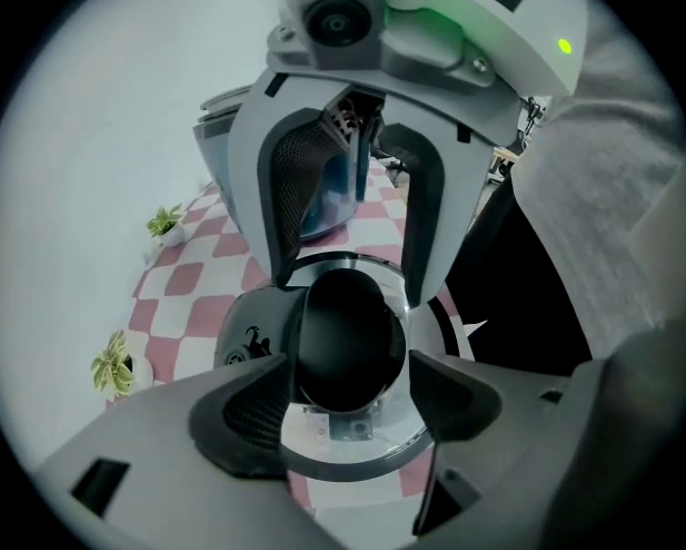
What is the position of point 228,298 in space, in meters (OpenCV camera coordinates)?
(-0.161, 0.034, 0.211)

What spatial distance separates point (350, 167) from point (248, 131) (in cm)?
15.7

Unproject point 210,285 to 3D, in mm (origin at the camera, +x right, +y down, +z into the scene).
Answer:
(-205, 17, 223)

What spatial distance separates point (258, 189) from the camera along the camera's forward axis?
0.266 ft

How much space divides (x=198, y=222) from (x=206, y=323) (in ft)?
0.92

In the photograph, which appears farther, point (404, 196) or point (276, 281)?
point (404, 196)

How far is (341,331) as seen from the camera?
8.7 centimetres

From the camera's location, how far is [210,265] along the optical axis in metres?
0.24

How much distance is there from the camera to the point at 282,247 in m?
0.10

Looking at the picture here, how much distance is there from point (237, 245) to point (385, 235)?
26.1 centimetres

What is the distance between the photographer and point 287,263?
0.340 feet

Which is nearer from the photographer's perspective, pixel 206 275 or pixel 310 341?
pixel 310 341

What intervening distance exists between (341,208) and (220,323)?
0.760 feet

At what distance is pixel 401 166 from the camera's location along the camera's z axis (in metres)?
1.95

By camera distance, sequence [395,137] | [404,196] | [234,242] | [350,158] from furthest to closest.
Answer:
[404,196] > [234,242] > [350,158] > [395,137]

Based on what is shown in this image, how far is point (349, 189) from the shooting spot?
22.1 centimetres

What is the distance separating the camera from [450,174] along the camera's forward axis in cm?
6.4

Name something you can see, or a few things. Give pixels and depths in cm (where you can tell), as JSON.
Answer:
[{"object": "black knob", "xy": [349, 341], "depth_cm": 8.4}, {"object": "lid", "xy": [330, 433]}]
